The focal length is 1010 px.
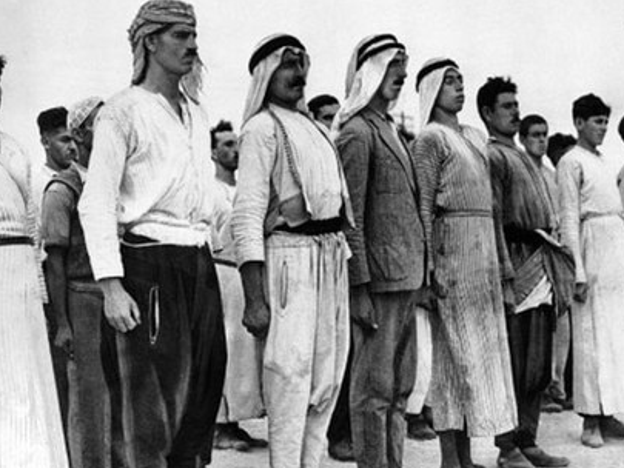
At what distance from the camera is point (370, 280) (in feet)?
15.7

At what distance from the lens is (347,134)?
491cm

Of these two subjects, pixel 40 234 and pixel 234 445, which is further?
pixel 234 445

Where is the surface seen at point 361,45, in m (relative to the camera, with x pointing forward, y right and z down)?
(5.07, 0.25, -0.94)

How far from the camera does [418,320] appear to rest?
5.41m

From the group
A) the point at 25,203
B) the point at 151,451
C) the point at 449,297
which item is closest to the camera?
the point at 151,451

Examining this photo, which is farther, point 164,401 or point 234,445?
point 234,445

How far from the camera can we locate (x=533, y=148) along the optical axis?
692 centimetres

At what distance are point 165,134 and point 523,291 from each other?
112 inches

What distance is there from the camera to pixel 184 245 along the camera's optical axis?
368 cm

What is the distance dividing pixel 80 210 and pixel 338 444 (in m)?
3.18

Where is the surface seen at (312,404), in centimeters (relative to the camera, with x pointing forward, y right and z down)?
(446, 0, 75)

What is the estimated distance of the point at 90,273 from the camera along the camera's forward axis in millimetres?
4868

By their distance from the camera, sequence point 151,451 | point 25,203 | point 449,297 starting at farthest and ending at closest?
point 449,297 > point 25,203 > point 151,451

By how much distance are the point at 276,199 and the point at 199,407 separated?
44.9 inches

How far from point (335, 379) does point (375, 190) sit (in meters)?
0.96

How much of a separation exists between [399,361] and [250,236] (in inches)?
42.9

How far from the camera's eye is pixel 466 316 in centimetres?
532

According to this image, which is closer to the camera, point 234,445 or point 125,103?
point 125,103

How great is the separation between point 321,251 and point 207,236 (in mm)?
761

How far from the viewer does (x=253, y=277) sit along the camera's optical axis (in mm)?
4318

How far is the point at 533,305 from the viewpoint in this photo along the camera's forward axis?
586 centimetres

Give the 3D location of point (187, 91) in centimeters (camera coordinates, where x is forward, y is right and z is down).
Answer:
(400, -49, -56)
